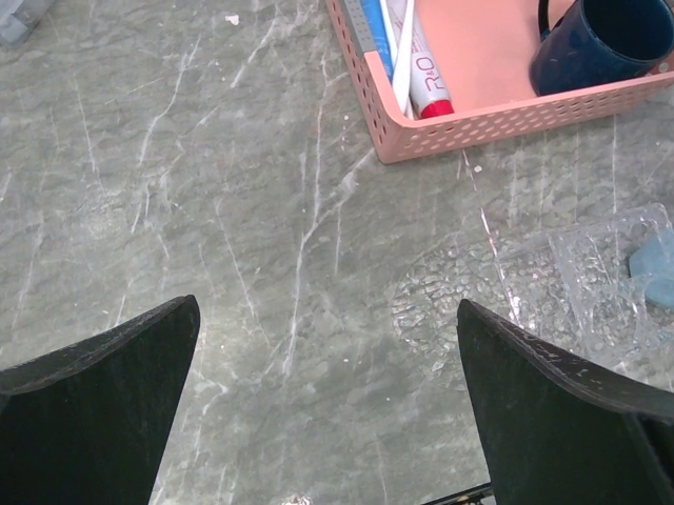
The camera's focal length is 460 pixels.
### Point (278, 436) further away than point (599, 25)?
no

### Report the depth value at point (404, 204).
Estimated at 0.393 metres.

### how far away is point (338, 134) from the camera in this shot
Estimated at 0.400 metres.

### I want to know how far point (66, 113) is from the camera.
About 0.368 metres from the camera.

